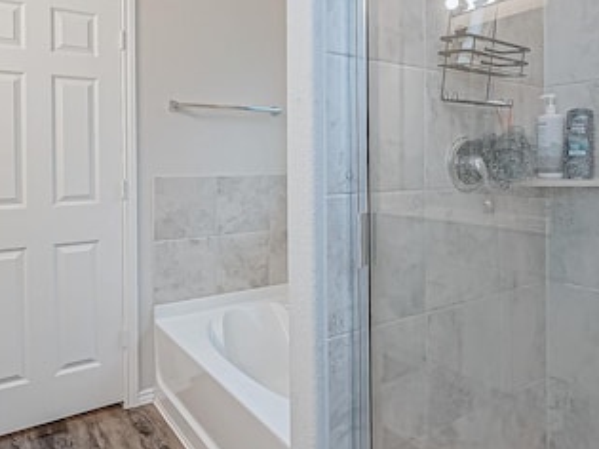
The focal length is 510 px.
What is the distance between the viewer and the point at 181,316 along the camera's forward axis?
2.53m

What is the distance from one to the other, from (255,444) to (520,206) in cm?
106

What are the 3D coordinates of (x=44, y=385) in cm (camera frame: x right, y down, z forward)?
(-107, 66, 234)

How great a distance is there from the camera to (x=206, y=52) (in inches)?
99.4

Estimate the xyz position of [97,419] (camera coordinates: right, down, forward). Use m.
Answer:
(-0.87, 0.83, 2.41)

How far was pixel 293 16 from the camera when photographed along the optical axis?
1074mm

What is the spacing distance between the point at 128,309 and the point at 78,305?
0.21 meters

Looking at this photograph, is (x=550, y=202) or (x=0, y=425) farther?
(x=0, y=425)

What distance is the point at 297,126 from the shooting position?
42.7 inches

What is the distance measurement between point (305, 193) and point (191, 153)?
157 cm

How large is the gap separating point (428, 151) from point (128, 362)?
1.87 metres

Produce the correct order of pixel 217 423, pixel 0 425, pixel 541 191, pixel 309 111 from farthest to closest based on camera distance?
pixel 0 425 > pixel 217 423 > pixel 541 191 > pixel 309 111

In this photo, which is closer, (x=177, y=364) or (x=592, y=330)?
(x=592, y=330)

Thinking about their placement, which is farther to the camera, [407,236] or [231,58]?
[231,58]

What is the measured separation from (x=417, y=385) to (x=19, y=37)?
6.65 ft

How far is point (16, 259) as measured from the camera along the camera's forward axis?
222 centimetres

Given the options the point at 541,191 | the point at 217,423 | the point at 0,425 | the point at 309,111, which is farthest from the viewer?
the point at 0,425

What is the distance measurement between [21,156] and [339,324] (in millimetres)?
1669

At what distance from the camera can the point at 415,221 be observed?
1.22 m

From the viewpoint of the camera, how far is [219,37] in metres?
2.55

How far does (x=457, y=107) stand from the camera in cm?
119

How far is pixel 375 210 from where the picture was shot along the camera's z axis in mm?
1175

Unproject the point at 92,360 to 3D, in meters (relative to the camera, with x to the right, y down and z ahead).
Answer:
(-0.91, 0.58, 2.43)
